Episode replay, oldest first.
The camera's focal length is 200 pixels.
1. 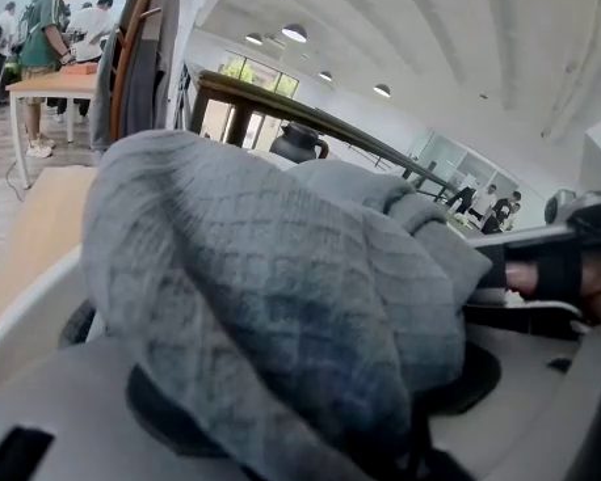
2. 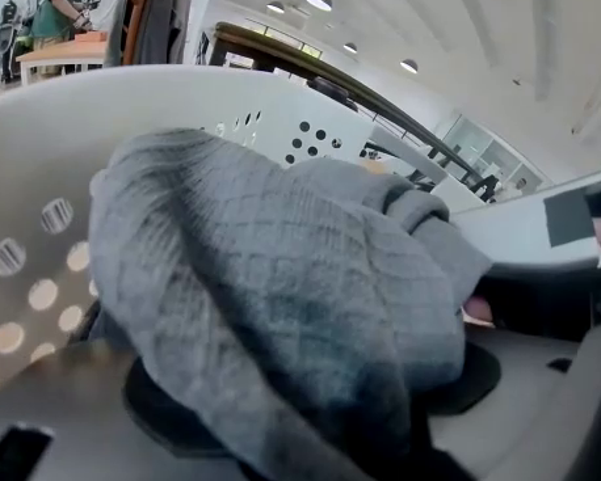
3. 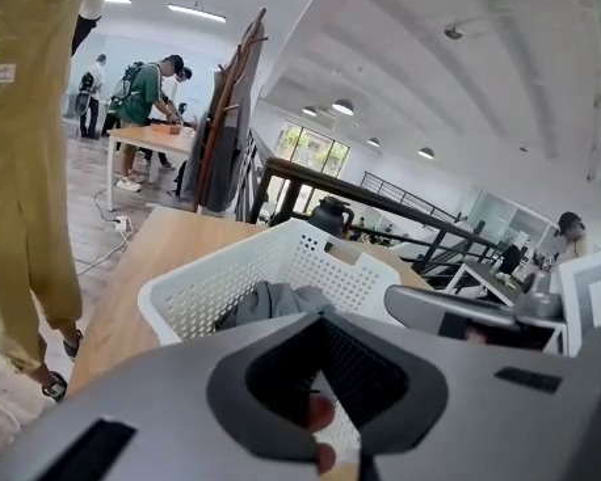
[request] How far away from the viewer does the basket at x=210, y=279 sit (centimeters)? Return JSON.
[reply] {"result_cm": 24}
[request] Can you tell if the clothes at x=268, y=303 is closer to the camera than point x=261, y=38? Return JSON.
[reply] {"result": true}
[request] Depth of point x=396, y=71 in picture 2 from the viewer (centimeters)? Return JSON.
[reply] {"result_cm": 419}
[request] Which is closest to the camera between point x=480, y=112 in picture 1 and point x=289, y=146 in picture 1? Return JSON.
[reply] {"result": "point x=289, y=146 in picture 1"}
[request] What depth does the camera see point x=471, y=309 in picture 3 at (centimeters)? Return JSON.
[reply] {"result_cm": 9}
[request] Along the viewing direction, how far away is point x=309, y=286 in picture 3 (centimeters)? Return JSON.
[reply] {"result_cm": 43}
